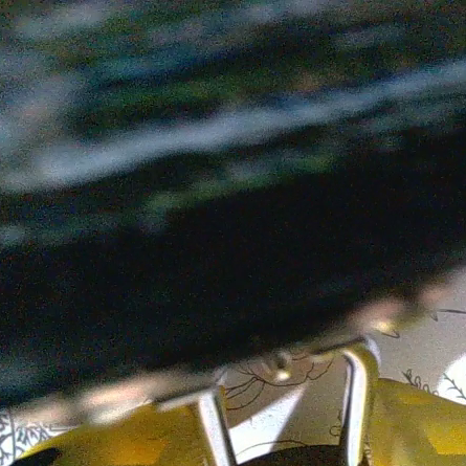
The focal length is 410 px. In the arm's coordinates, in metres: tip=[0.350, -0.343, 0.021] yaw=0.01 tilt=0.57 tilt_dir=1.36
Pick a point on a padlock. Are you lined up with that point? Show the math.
Padlock: pixel (354, 414)
Spot straight below the gripper: (295, 397)
Error right in the image ≈ 0.011 m
Error up in the image ≈ -0.001 m
Image right, in the arm's axes = (cos(yaw), sin(yaw)) = (cos(0.01), sin(0.01)) = (1.000, 0.010)
Image up, in the arm's axes = (-sin(yaw), cos(yaw)) = (-0.010, 1.000)
Move = error right × image right + error up × image up = 0.011 × (1.000, 0.010) + (-0.001) × (-0.010, 1.000) = (0.011, -0.001) m
Target = tip + move = (0.350, -0.343) + (0.011, -0.001) = (0.361, -0.344) m
Length of the move = √(0.011² + (-0.001)²) = 0.011 m
Lined up (within 0.02 m)? 0.011 < 0.02, so yes
